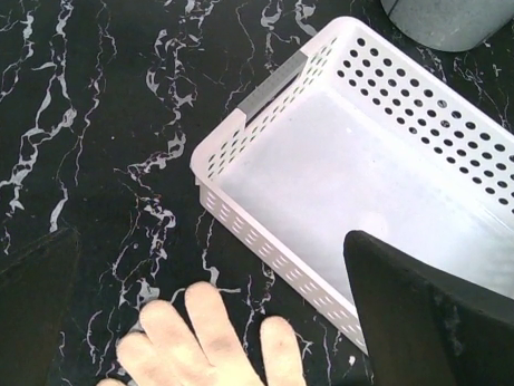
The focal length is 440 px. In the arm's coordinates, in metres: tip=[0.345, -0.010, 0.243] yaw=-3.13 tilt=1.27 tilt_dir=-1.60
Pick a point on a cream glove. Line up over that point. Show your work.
Cream glove: at (196, 378)
Where the gripper would land: (179, 313)
Gap right in the image: about 0.015 m
Gap up in the image: about -0.050 m
Image right, in the arm's axes = (cos(yaw), sin(yaw)) = (cos(-3.13), sin(-3.13)) = (-1.000, -0.012)
Image up, in the arm's axes = (-sin(yaw), cos(yaw)) = (0.012, -1.000)
Move = gap right * image right + gap up * image up = 0.015 * (-1.000, -0.012) + (-0.050) * (0.012, -1.000) = (-0.016, 0.050) m
New position = tip + move = (0.345, -0.010) + (-0.016, 0.050) = (0.329, 0.040) m
Distance to move = sqrt((-0.016)^2 + 0.050^2) = 0.052 m
Lined up before moving (within 0.02 m)? 0.052 >= 0.02, so no
